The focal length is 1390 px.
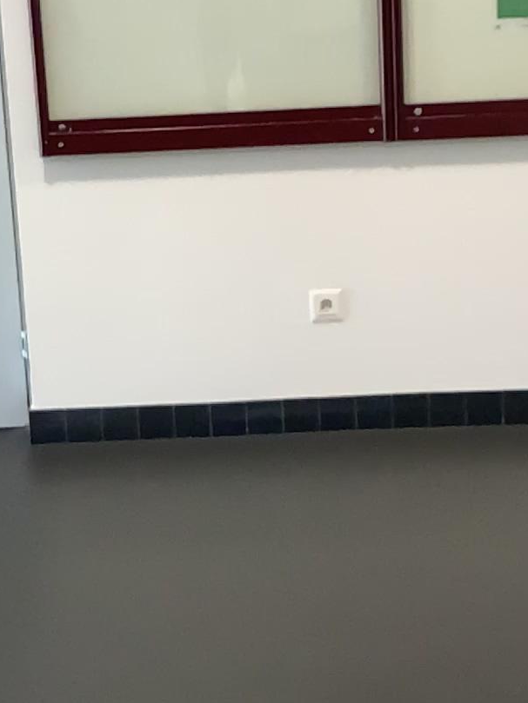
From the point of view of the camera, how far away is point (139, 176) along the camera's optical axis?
11.8 feet

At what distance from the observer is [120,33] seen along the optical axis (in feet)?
11.4

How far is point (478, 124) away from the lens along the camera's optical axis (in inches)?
140

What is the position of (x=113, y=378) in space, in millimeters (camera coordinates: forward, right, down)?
(3793, -405, 72)

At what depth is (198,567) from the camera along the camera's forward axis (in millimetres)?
3090

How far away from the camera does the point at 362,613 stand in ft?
9.45

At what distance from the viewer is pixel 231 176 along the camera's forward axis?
3610 millimetres

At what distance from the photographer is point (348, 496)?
11.2 ft

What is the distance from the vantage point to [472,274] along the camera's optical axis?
12.1ft

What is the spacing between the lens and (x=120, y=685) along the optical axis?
2.66 metres
